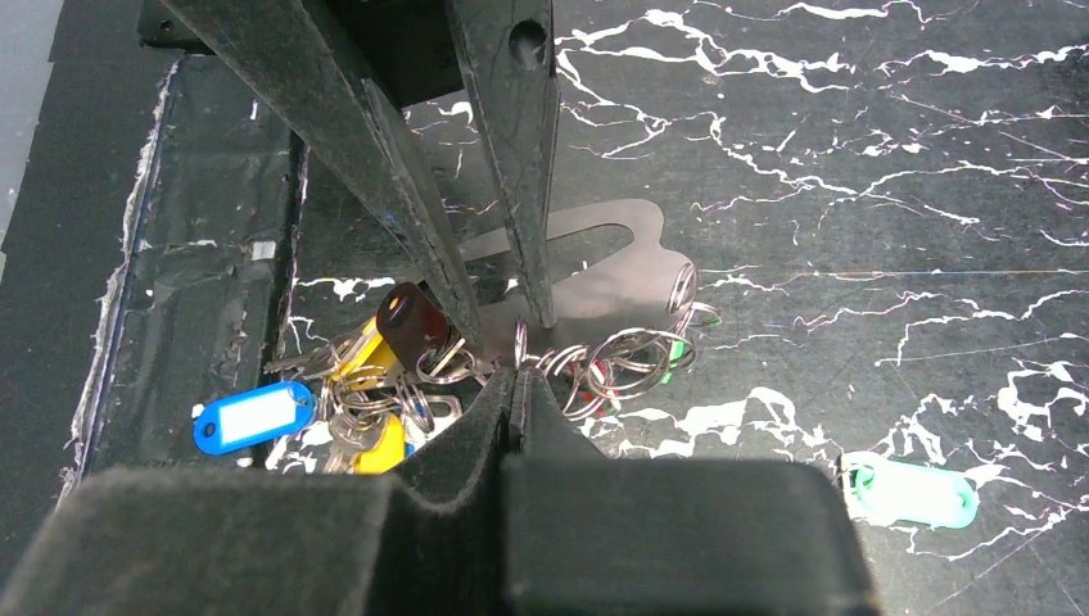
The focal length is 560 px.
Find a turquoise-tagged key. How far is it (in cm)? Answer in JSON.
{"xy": [894, 490], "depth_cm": 22.1}
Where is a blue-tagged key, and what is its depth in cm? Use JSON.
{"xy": [251, 417], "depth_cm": 22.1}
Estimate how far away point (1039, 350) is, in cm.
25.0
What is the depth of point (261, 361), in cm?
23.5
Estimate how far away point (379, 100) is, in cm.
12.1
